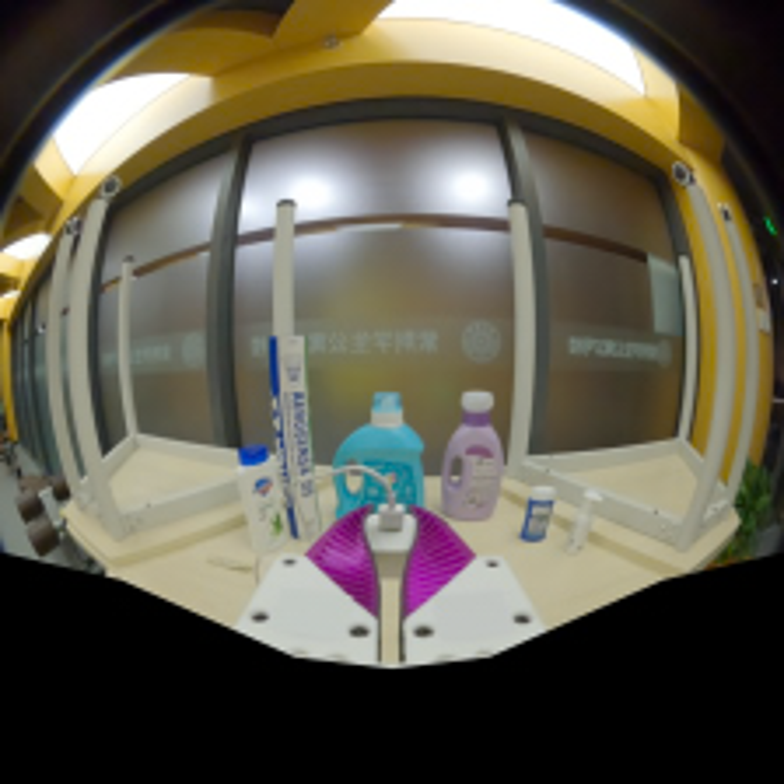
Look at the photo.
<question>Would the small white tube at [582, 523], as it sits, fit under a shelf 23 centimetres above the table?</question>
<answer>Yep</answer>
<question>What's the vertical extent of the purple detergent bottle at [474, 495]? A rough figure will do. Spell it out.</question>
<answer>Twenty-five centimetres</answer>
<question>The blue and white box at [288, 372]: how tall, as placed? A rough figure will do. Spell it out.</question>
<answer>Thirty-six centimetres</answer>
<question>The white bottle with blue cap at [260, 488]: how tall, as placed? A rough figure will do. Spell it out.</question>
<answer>Nineteen centimetres</answer>
